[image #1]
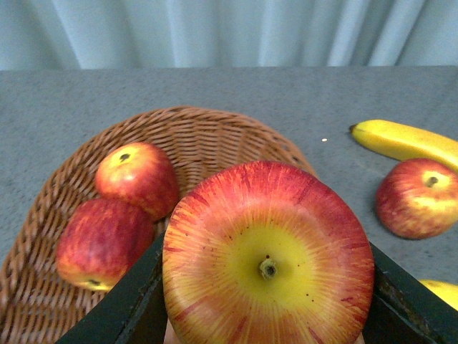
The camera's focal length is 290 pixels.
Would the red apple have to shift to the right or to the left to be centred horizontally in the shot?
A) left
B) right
B
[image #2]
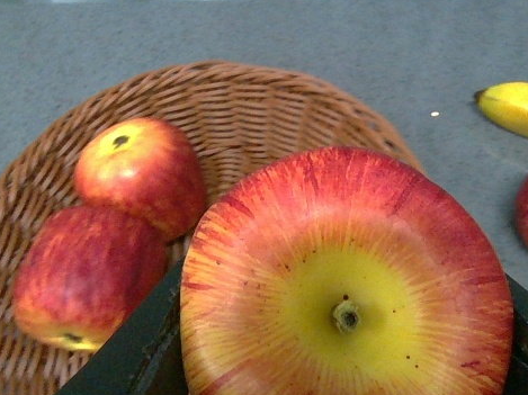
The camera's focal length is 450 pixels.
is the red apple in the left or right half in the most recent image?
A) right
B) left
B
